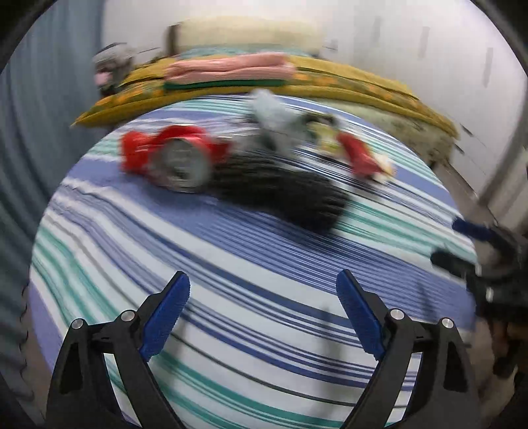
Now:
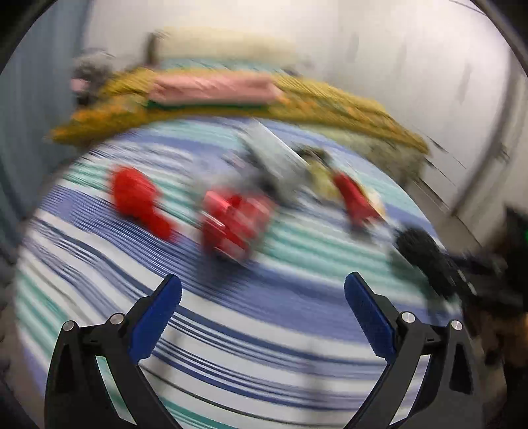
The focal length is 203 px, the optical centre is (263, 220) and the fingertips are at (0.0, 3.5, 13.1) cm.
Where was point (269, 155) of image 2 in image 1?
[267, 114]
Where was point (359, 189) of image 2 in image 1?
[364, 148]
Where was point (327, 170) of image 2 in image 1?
[332, 130]
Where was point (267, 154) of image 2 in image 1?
[264, 113]
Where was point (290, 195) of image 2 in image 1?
[289, 150]
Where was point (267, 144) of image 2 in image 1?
[268, 105]
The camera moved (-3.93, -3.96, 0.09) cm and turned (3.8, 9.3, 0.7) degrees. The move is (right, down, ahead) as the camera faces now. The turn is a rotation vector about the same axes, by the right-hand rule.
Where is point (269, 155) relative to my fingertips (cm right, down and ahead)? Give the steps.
Match in image 1: (267, 114)
Lens distortion: large, but it mostly cancels out here
With the camera's turn undone = (267, 114) rotated by (-3.8, -9.3, -0.7) degrees = (233, 130)
Parallax in x = 233 − 269 = -36 px
Pixels from centre = 233 − 263 = -30 px
Depth = (focal length × move right − pixels from centre × move ahead) / parallax = (203 × (-3.93) − (-30) × 0.09) / (-36) = (-797.79 − (-2.7)) / (-36) = -795.09 / (-36) = 22.1 cm
Right of the camera ≈ 0.7 cm
Down from the camera ≈ -7.4 cm
From the fingertips = (right, down, depth) − fingertips = (0.7, -7.4, 22.1) − (0.0, 3.5, 13.1) = (0.7, -10.9, 9.0) cm
Between the fingers? no
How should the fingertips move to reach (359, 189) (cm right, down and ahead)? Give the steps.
Match in image 1: (364, 148)
Lens distortion: too large to triangulate
Depth by eye ≈ 25.1 cm
Right of the camera ≈ 13.1 cm
Down from the camera ≈ -4.3 cm
From the fingertips = (right, down, depth) − fingertips = (13.1, -4.3, 25.1) − (0.0, 3.5, 13.1) = (13.1, -7.8, 12.0) cm
Between the fingers? no
